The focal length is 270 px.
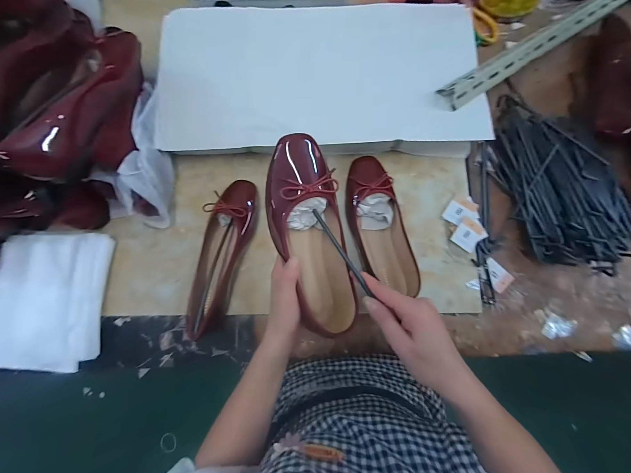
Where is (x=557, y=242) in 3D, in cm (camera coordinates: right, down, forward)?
(40.2, 1.0, 44.5)

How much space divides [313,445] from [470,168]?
50.7 cm

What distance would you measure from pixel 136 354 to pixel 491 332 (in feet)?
1.986

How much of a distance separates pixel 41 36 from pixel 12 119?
0.113 m

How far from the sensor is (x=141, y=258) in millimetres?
465

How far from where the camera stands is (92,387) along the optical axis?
116.4cm

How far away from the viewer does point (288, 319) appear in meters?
0.317

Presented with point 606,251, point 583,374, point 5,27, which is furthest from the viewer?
point 583,374

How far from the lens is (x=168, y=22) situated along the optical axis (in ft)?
1.571

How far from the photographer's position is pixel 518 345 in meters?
0.453

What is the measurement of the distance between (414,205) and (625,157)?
1.352 ft

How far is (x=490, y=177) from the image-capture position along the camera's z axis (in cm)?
50.5

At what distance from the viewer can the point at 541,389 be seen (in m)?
1.462

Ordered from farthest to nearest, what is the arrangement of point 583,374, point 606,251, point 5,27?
point 583,374 → point 606,251 → point 5,27

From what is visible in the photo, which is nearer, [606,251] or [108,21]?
[606,251]

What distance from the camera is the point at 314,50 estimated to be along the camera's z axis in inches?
18.64

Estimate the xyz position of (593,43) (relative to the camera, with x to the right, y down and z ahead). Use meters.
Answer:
(0.555, -0.385, 0.534)

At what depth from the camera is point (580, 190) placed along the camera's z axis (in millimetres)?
447

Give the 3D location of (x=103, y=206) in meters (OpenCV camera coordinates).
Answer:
(-0.367, -0.052, 0.464)

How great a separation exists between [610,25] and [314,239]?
2.302 feet

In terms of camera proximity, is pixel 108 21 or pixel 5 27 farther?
pixel 108 21

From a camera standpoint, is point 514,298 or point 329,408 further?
point 514,298

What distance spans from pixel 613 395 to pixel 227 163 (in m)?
1.907
